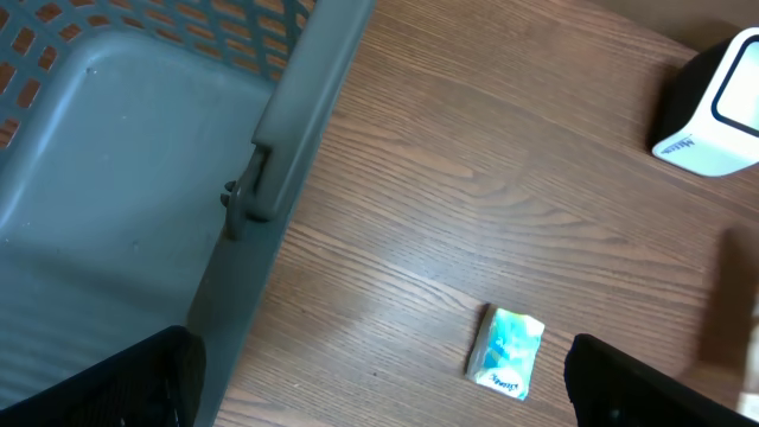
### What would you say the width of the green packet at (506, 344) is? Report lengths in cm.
About 5.3 cm.

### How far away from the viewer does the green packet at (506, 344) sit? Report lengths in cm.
Close to 35.2 cm.

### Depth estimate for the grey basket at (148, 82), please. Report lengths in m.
0.378 m or so.

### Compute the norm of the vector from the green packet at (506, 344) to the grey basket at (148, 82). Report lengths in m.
It comes to 0.427 m.

